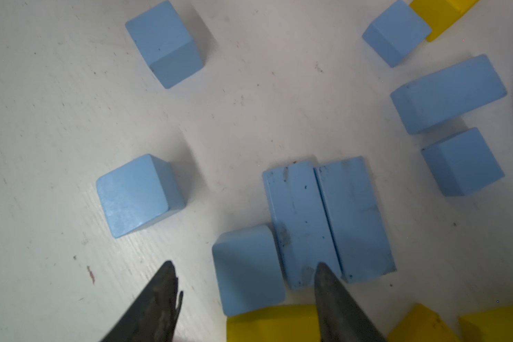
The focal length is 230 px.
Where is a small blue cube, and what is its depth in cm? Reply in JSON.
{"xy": [249, 272], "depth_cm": 11.3}
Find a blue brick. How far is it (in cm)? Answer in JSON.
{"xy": [161, 37], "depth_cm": 13.3}
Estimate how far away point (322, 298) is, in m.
0.09
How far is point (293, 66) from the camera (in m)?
0.16
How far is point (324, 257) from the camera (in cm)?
12.8
